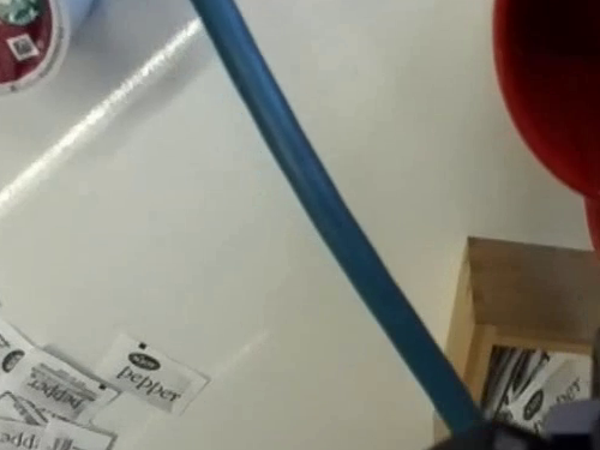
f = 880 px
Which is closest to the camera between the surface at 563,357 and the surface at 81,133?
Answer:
the surface at 563,357
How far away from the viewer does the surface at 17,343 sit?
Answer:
roughly 14.6 in
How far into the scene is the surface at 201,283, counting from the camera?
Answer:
roughly 13.8 in
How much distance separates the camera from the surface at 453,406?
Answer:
roughly 7.7 in
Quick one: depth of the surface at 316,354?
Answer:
roughly 14.2 in
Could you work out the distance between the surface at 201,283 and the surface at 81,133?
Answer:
roughly 2.7 in
